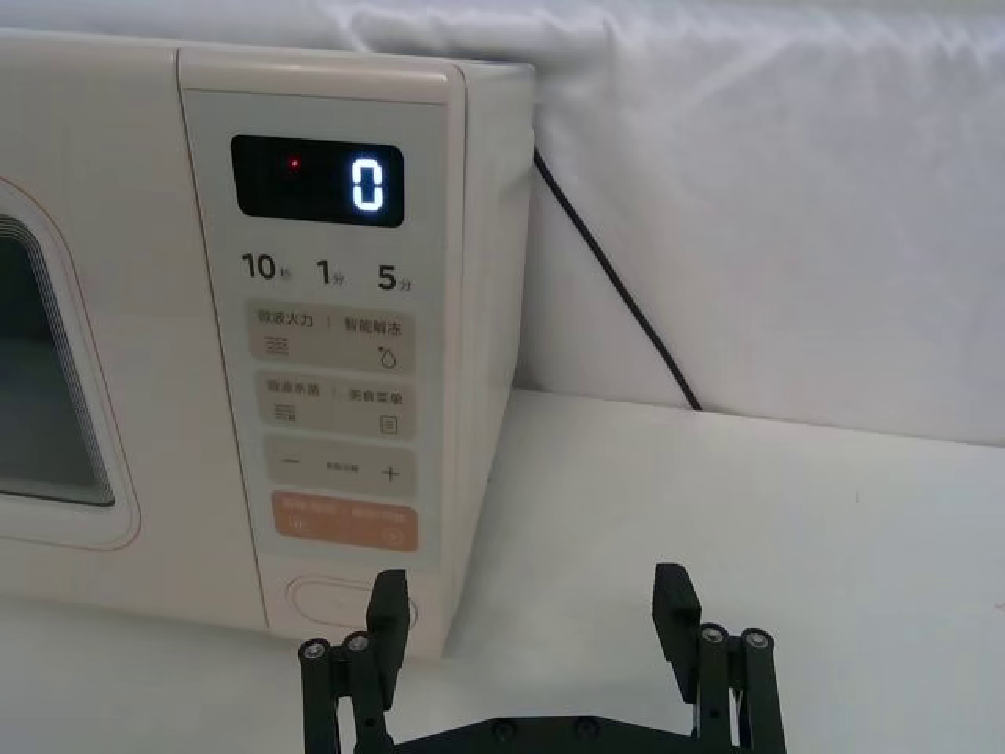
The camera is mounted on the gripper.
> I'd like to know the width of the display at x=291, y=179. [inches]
About 0.9 inches.
